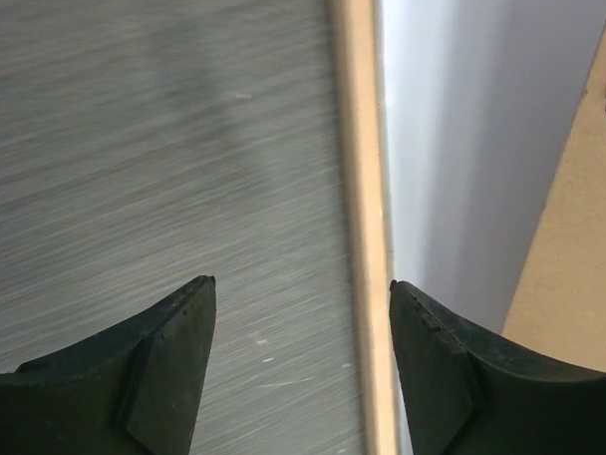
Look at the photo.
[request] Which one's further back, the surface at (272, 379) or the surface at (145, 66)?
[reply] the surface at (272, 379)
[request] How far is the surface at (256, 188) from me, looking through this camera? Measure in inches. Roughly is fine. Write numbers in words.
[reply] ten inches
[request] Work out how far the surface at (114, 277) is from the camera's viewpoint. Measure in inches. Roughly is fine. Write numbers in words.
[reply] nine inches
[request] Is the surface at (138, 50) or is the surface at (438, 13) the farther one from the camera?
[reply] the surface at (438, 13)
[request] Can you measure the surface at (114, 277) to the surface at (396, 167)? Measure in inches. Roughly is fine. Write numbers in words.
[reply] seven inches
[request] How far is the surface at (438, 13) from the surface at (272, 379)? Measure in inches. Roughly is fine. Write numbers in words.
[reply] ten inches
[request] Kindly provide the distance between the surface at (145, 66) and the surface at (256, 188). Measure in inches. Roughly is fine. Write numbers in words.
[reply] three inches
